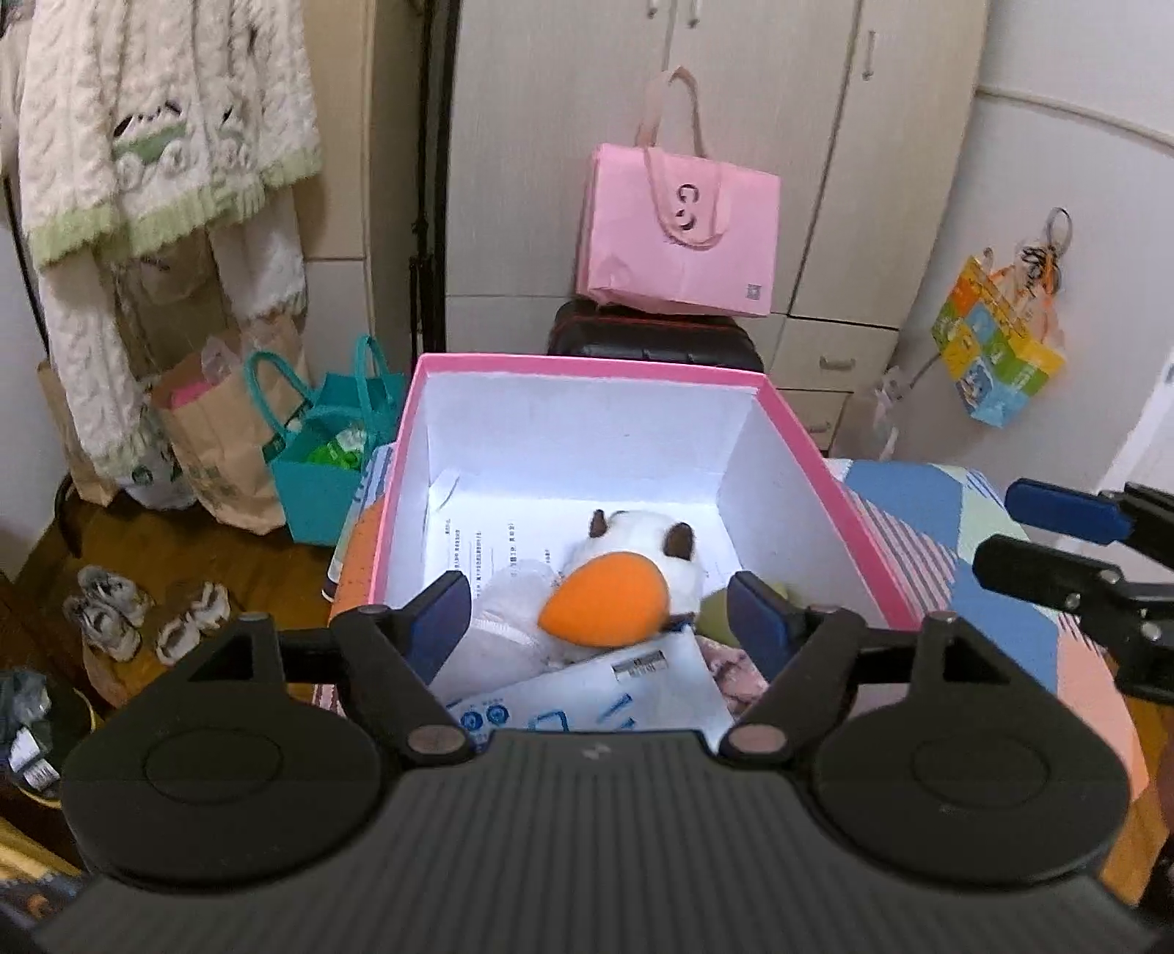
With the gripper fingers opening to 36 millimetres, is the orange ball at (613,601) too wide to fit between them? True or false? Answer: true
Tell me whether the orange ball at (613,601) has to head closer to the camera or farther from the camera to reach the black suitcase at (585,332). Answer: farther
Which way in the image, up or down, should the robot move the black suitcase at (585,332) to put it at the orange ball at (613,601)? Answer: down
